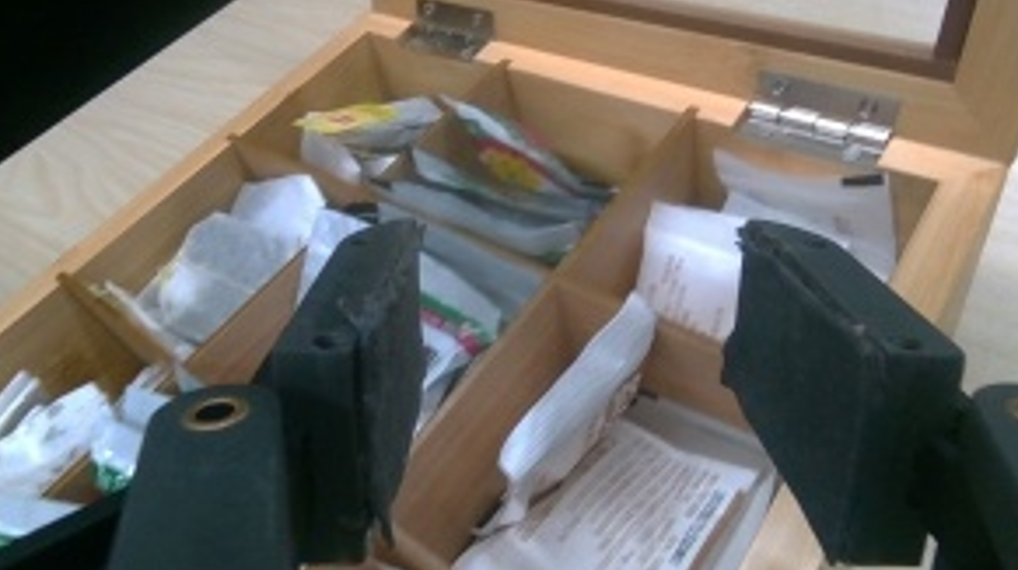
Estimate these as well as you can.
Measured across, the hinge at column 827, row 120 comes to 0.019 m.
